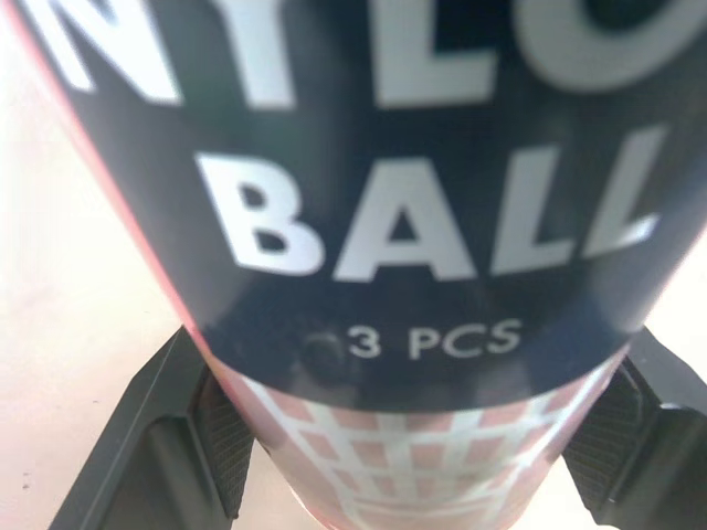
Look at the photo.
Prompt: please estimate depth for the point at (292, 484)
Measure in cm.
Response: 7.1 centimetres

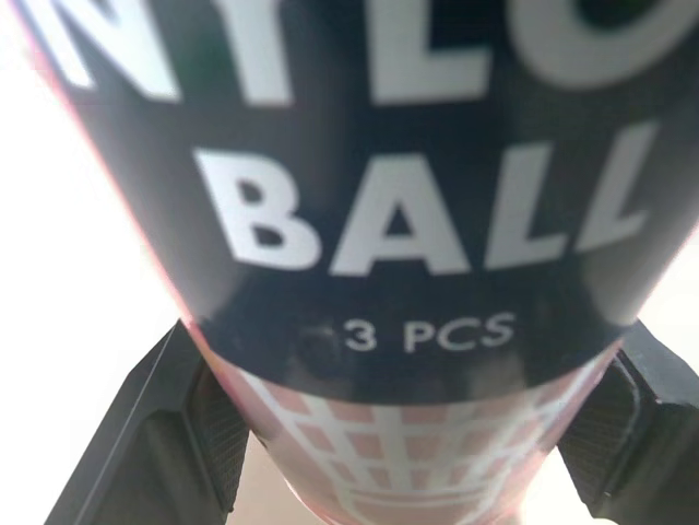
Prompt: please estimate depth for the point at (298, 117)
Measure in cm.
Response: 3.3 centimetres

